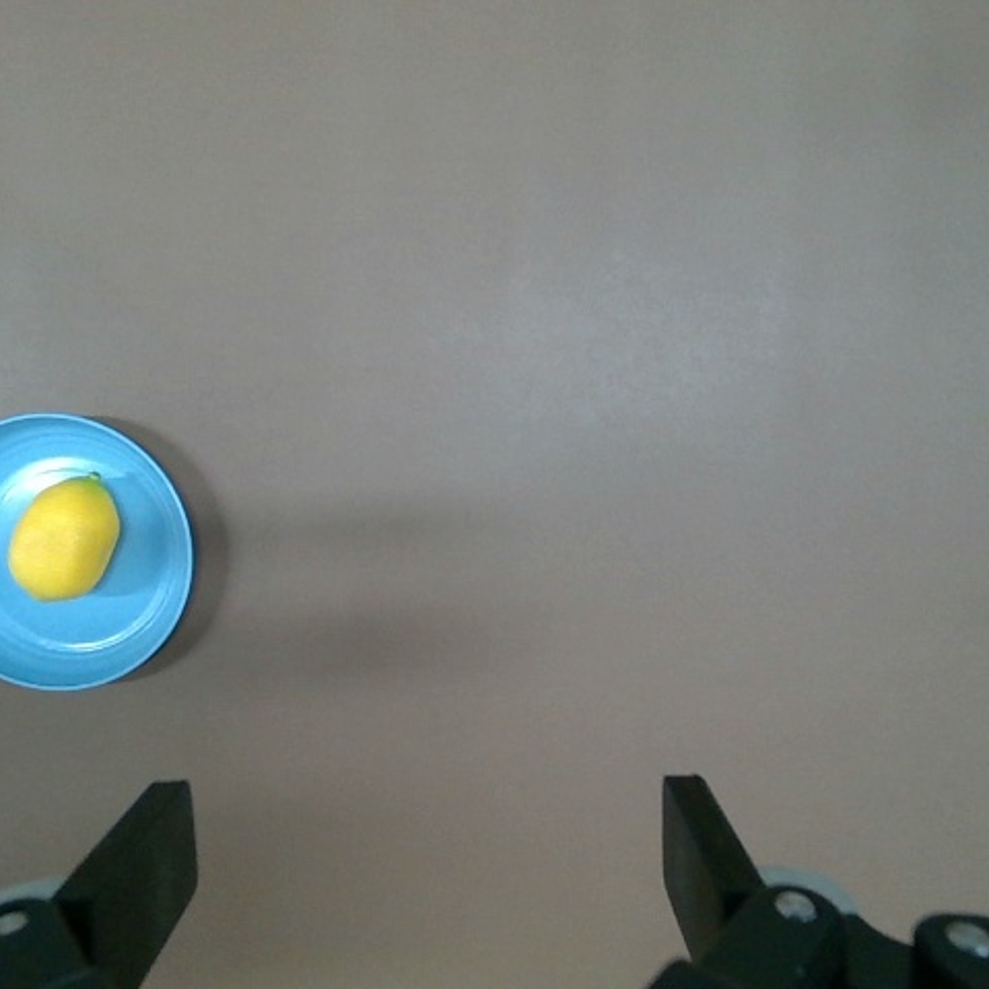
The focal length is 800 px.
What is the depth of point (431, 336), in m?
0.567
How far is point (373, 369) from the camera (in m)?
0.570
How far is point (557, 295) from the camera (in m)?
0.564
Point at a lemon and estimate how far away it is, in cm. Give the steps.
Position in the image: (69, 530)
Endpoints: (40, 492), (89, 590)
Span in the image = sqrt((89 - 40)^2 + (590 - 492)^2) = 110 px
Actual span: about 7.3 cm
Distance = focal length * actual span / span in the image = 800 * 7.3 / 110 = 53.1 cm
